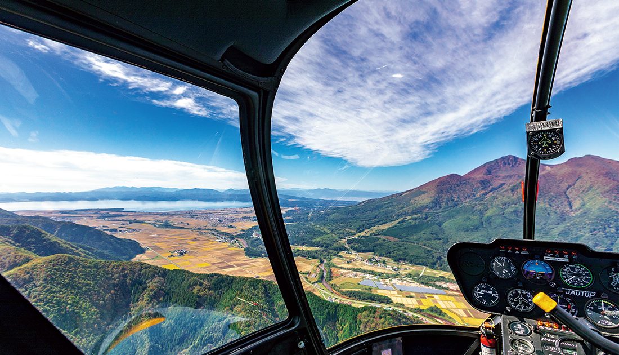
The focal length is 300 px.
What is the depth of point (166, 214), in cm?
49.6
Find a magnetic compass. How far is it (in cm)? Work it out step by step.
Location: (545, 139)
Endpoints: (535, 157), (555, 119)
Apparent span = √((555 − 535)² + (157 − 119)²) = 43 px
True span ≈ 9.0 cm
Depth = focal length × true span / apparent span = 300 × 9.0 / 43 = 62.8 cm
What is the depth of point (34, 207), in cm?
37.2
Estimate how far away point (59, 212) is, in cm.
38.9
